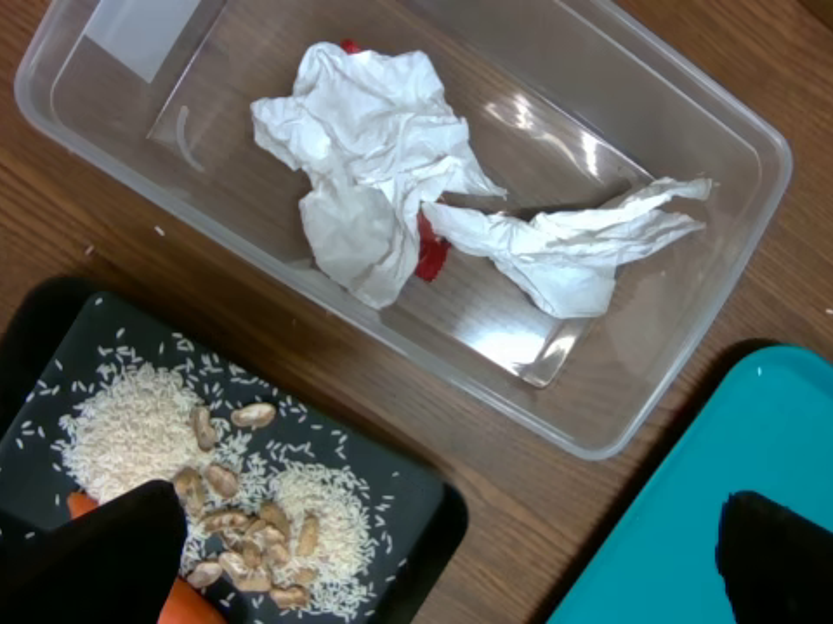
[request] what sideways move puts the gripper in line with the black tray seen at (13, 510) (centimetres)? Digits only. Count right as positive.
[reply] -26.2
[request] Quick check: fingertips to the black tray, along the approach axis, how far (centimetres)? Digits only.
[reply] 17.4
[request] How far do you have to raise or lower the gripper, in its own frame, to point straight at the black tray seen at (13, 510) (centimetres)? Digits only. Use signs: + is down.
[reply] 17.8
